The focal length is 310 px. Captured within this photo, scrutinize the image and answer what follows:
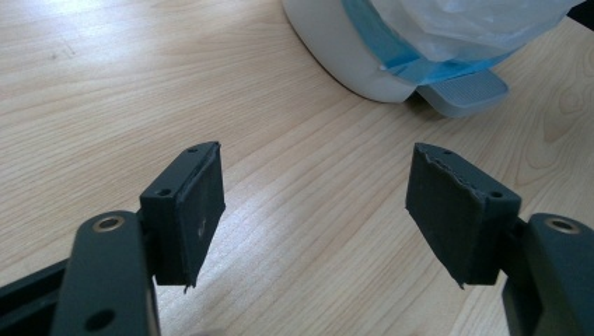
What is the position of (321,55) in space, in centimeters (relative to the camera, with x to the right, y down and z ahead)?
(1.9, -8.8, 23.7)

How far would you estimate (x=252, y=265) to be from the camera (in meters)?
0.150

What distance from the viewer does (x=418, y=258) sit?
0.170m

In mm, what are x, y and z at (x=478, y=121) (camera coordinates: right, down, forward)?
(149, -39, 248)

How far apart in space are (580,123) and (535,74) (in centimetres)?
6.6

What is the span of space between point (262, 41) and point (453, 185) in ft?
0.685

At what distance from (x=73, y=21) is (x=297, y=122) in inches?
6.94

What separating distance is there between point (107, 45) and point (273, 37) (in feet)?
0.404

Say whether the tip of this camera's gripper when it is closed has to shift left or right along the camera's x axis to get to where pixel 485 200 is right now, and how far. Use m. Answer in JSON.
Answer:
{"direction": "right", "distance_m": 0.035}

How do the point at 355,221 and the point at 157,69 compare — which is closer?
the point at 355,221

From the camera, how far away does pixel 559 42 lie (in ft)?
1.183

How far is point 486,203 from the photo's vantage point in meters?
0.072

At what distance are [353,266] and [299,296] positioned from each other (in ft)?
0.110

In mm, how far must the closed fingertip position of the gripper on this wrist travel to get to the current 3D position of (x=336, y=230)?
67

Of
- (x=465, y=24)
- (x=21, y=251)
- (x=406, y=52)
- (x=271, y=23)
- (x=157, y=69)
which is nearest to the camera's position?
(x=21, y=251)

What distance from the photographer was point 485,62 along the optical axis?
0.741ft

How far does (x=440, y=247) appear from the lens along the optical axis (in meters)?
0.090

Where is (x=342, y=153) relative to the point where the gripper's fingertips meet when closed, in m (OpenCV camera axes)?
(0.020, -0.012, 0.088)

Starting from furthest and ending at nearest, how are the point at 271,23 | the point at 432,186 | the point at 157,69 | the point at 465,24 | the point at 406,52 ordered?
the point at 271,23
the point at 157,69
the point at 406,52
the point at 465,24
the point at 432,186

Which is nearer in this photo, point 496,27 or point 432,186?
point 432,186

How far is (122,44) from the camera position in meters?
0.213

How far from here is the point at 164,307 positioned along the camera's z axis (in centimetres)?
13.3

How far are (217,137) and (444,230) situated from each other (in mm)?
140

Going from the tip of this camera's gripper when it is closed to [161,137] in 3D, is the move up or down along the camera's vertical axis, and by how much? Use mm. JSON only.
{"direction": "up", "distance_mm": 20}

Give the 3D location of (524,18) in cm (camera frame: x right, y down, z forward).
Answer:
(11.6, -7.6, 15.4)

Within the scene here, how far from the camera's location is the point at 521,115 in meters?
0.265

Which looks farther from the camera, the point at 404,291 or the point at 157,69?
the point at 157,69
